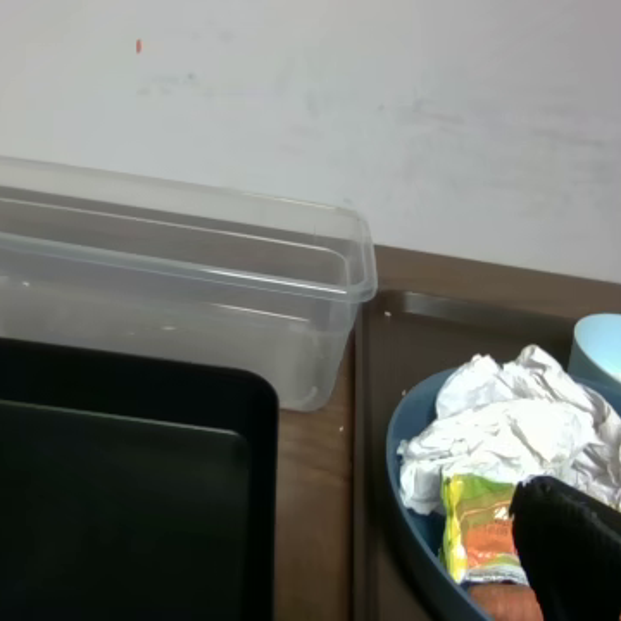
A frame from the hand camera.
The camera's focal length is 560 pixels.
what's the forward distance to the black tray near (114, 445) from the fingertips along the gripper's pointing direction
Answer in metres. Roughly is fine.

~0.18 metres

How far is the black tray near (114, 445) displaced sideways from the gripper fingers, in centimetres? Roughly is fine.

8 centimetres to the left

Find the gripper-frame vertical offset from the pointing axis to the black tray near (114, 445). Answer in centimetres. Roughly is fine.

14 centimetres down

